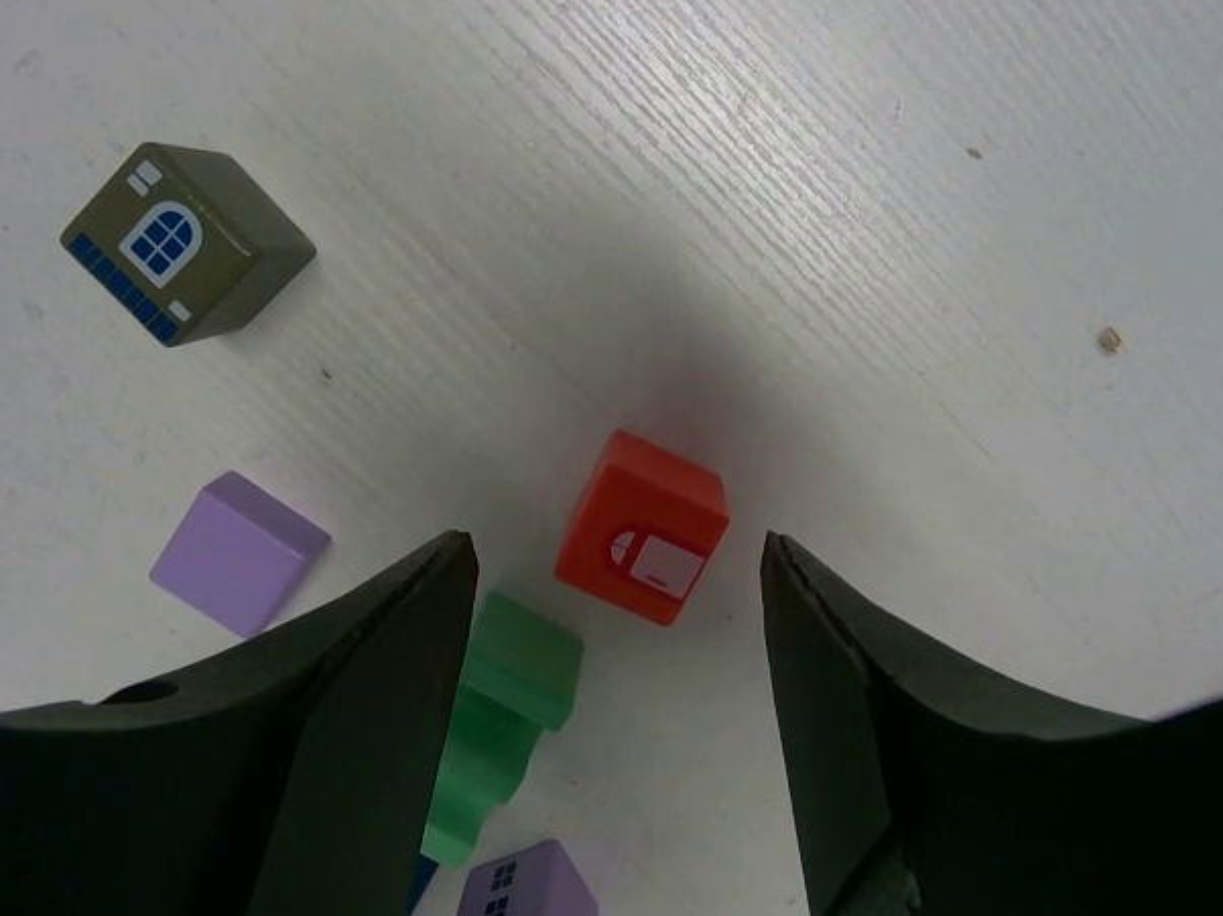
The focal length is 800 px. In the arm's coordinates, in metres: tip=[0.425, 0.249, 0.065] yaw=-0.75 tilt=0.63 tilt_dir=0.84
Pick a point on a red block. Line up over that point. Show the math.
Red block: at (647, 527)
Going straight down, the gripper lands at: (622, 515)
Gap right in the image: about 0.006 m
Gap up in the image: about -0.003 m
Image right, in the arm's axes = (cos(yaw), sin(yaw)) = (cos(-0.75), sin(-0.75)) = (0.732, -0.682)
Image up, in the arm's axes = (-sin(yaw), cos(yaw)) = (0.682, 0.732)
Move = gap right * image right + gap up * image up = 0.006 * (0.732, -0.682) + (-0.003) * (0.682, 0.732) = (0.002, -0.006) m
New position = tip + move = (0.425, 0.249) + (0.002, -0.006) = (0.427, 0.243) m
Length of the move = sqrt(0.002^2 + (-0.006)^2) = 0.006 m
Lined up before moving (within 0.02 m)? 0.006 < 0.02, so yes
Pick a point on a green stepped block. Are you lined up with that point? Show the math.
Green stepped block: at (517, 693)
Going straight down, the gripper lands at: (622, 515)
Gap right in the image: about -0.024 m
Gap up in the image: about -0.044 m
Image right, in the arm's axes = (cos(yaw), sin(yaw)) = (cos(-0.75), sin(-0.75)) = (0.732, -0.682)
Image up, in the arm's axes = (-sin(yaw), cos(yaw)) = (0.682, 0.732)
Move = gap right * image right + gap up * image up = -0.024 * (0.732, -0.682) + (-0.044) * (0.682, 0.732) = (-0.048, -0.016) m
New position = tip + move = (0.425, 0.249) + (-0.048, -0.016) = (0.377, 0.233) m
Length of the move = sqrt((-0.048)^2 + (-0.016)^2) = 0.051 m
Lined up (within 0.02 m)? 0.051 >= 0.02, so no
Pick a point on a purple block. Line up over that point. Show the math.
Purple block: at (240, 551)
Going straight down, the gripper lands at: (622, 515)
Gap right in the image: about -0.093 m
Gap up in the image: about -0.017 m
Image right, in the arm's axes = (cos(yaw), sin(yaw)) = (cos(-0.75), sin(-0.75)) = (0.732, -0.682)
Image up, in the arm's axes = (-sin(yaw), cos(yaw)) = (0.682, 0.732)
Move = gap right * image right + gap up * image up = -0.093 * (0.732, -0.682) + (-0.017) * (0.682, 0.732) = (-0.080, 0.051) m
New position = tip + move = (0.425, 0.249) + (-0.080, 0.051) = (0.345, 0.300) m
Length of the move = sqrt((-0.080)^2 + 0.051^2) = 0.095 m
Lined up before moving (within 0.02 m)? 0.095 >= 0.02, so no
